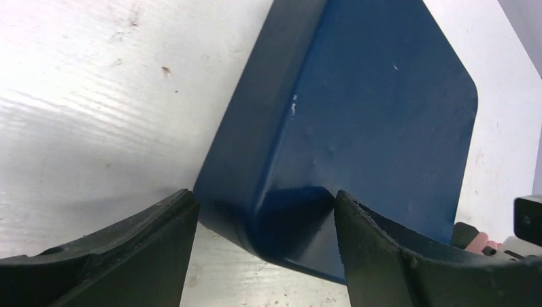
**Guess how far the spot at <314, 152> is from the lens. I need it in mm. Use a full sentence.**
The spot at <314, 152> appears at a camera distance of 139 mm.

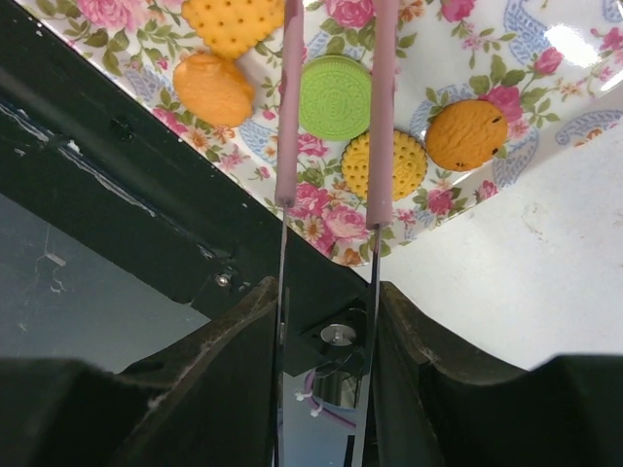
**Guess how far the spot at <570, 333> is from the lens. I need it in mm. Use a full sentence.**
The spot at <570, 333> appears at a camera distance of 333 mm.

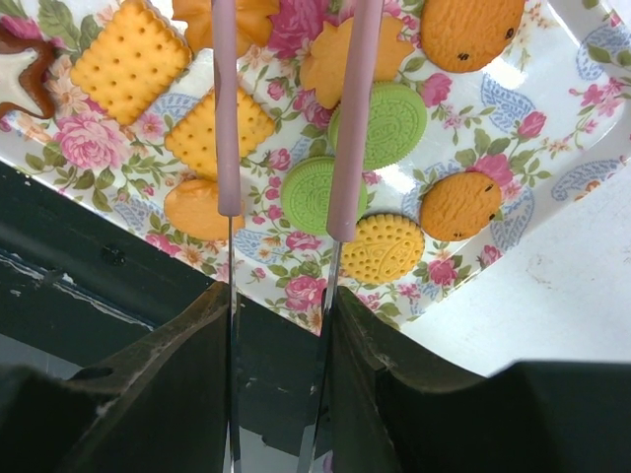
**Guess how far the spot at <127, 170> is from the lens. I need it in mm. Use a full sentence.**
The spot at <127, 170> appears at a camera distance of 215 mm.

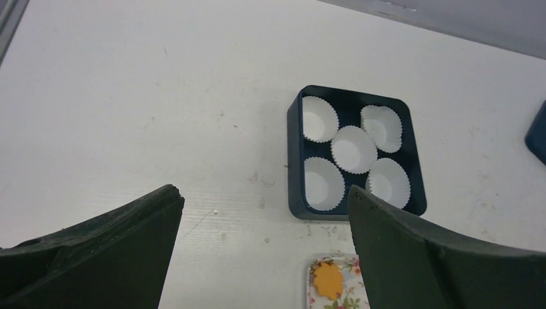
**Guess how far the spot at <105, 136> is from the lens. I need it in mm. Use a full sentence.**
The spot at <105, 136> appears at a camera distance of 364 mm.

